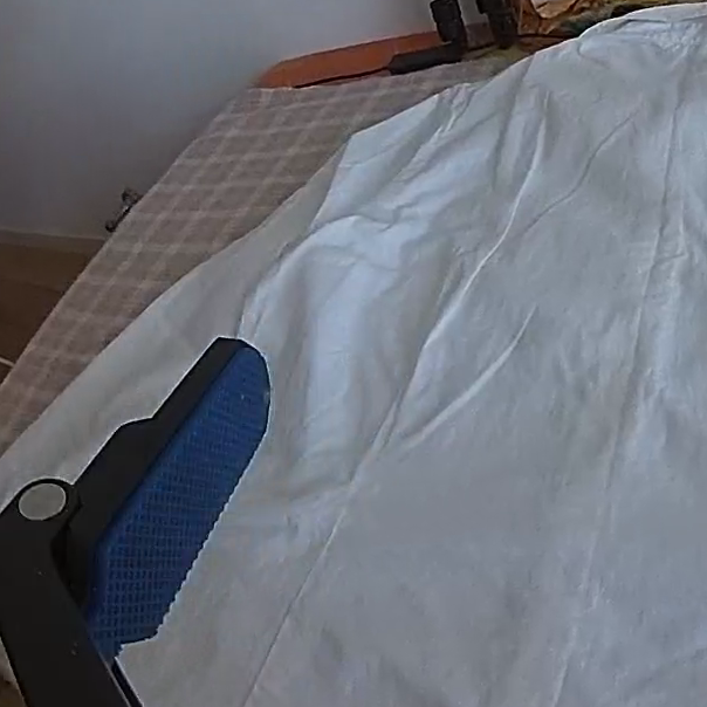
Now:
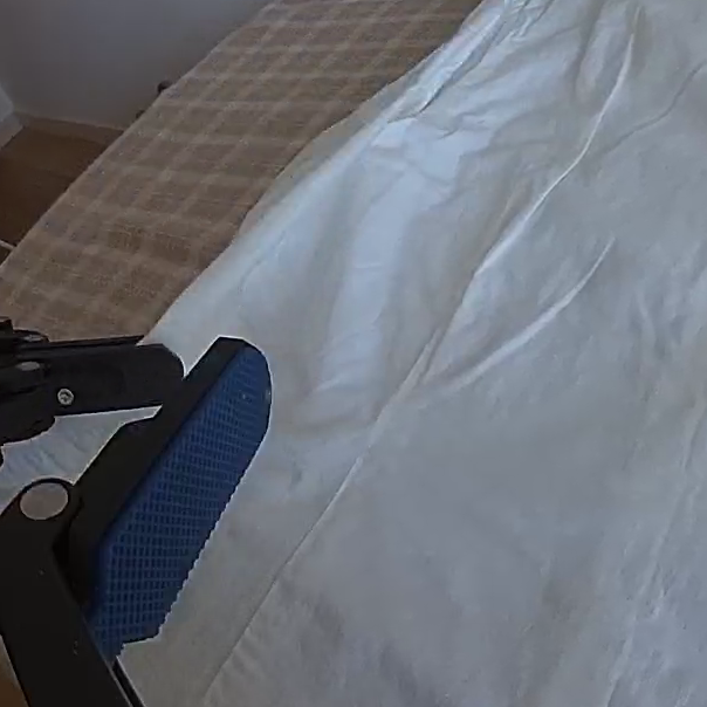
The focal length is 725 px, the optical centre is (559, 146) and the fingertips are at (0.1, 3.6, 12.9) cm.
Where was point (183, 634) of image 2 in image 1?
[213, 671]
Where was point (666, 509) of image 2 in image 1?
[593, 524]
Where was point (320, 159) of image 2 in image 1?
[279, 259]
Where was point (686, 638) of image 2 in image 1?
[620, 623]
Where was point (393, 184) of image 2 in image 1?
[346, 276]
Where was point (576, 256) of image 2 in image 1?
[505, 324]
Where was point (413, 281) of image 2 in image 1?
[372, 358]
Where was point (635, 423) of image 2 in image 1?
[561, 457]
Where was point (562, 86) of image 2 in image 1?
[485, 172]
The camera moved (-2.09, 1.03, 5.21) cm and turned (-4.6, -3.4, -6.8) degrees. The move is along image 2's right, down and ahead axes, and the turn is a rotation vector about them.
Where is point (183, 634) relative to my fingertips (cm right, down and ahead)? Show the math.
Match in image 1: (213, 671)
Lens distortion: too large to triangulate
Estimated depth: about 18.0 cm
Right of the camera: about -12.9 cm
Down from the camera: about 16.7 cm
From the fingertips = (right, down, depth) - fingertips = (-12.9, 16.7, 18.0) - (0.1, 3.6, 12.9) = (-13.0, 13.1, 5.1) cm
Is that point where the fingertips would close? no
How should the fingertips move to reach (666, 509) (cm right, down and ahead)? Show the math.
Match in image 1: (593, 524)
Lens distortion: too large to triangulate
Estimated depth: about 19.9 cm
Right of the camera: about 3.3 cm
Down from the camera: about 11.1 cm
From the fingertips = (right, down, depth) - fingertips = (3.3, 11.1, 19.9) - (0.1, 3.6, 12.9) = (3.2, 7.5, 7.0) cm
Is that point where the fingertips would close? no
